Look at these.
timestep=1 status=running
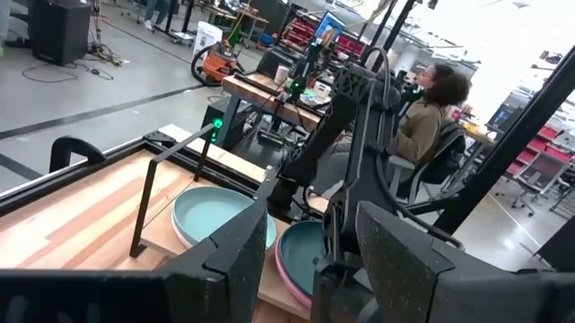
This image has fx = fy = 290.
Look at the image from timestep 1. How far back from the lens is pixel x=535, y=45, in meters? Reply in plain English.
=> About 3.74 m.
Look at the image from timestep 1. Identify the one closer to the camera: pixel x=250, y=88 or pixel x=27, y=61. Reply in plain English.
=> Pixel x=250, y=88 is in front.
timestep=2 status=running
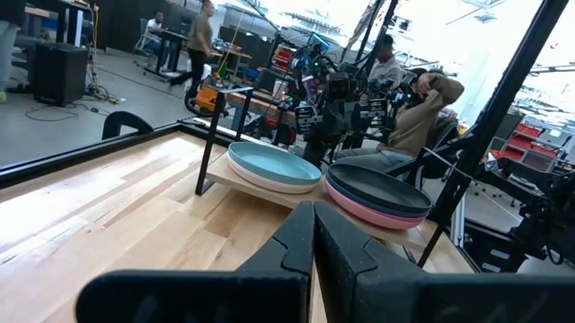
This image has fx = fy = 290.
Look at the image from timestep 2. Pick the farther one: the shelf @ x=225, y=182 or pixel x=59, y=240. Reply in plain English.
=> The shelf @ x=225, y=182 is deeper.
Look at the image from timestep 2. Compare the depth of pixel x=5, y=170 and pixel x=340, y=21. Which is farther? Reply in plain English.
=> Pixel x=340, y=21 is the farther one.
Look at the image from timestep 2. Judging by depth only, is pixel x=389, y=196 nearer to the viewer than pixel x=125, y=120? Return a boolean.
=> True
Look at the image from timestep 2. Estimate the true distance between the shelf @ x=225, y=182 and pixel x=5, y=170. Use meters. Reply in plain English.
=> Roughly 0.29 m in a straight line.
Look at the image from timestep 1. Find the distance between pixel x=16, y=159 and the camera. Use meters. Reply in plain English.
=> About 1.69 m.
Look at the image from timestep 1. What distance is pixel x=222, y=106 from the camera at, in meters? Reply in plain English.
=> Maybe 2.37 m.
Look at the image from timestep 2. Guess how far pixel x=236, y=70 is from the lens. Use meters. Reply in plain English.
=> It's roughly 4.38 m from the lens.
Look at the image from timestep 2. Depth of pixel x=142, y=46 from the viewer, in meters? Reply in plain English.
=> Looks like 4.53 m.
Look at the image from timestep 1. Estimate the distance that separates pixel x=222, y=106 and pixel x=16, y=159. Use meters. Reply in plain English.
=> Somewhere around 1.33 m.
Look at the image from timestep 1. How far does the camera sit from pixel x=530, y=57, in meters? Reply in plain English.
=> The depth is 3.79 m.
